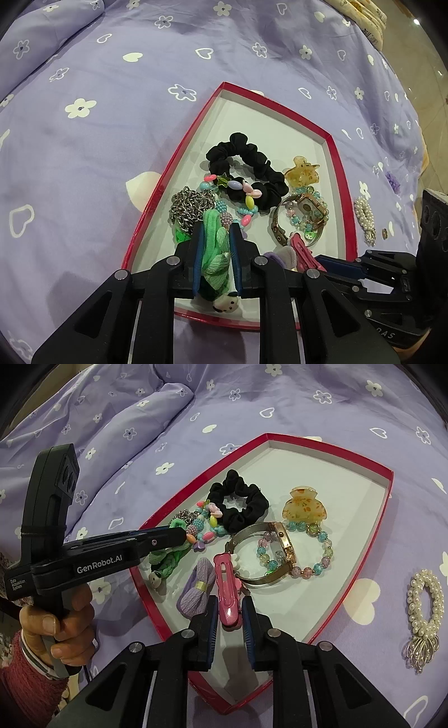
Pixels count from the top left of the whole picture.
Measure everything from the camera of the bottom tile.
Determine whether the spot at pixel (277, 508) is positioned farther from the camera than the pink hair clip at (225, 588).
yes
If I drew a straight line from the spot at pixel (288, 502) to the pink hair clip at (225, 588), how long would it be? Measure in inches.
4 in
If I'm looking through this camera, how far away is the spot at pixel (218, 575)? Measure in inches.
5 in
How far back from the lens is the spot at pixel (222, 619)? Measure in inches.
5 in
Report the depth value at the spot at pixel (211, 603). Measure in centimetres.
11 cm
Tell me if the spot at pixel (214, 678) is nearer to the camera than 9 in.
yes
